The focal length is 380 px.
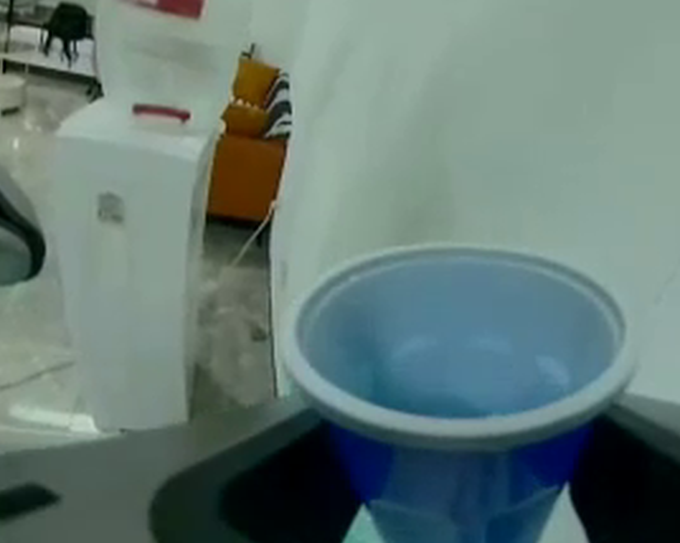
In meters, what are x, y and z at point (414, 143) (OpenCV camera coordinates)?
(0.082, -0.147, 0.419)

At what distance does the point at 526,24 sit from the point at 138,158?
698 millimetres

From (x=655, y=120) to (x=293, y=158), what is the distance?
1478 millimetres

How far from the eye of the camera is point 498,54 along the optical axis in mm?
268

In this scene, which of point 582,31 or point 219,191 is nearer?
point 582,31

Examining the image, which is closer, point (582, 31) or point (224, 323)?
point (582, 31)

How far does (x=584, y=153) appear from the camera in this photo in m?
0.180

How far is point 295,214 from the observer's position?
1232 millimetres

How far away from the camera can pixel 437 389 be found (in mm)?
109

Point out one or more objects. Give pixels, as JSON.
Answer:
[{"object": "cup", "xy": [460, 392]}]

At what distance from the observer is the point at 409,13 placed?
488 millimetres

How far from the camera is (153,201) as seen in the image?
75.0 centimetres

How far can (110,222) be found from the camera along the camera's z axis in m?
0.762

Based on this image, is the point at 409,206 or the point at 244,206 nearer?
the point at 409,206

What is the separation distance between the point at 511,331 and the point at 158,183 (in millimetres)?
767

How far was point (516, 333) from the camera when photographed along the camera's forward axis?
9.6cm

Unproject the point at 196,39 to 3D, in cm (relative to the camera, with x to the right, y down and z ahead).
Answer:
(-28.2, -39.9, 63.1)

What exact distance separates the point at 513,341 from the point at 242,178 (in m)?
1.926
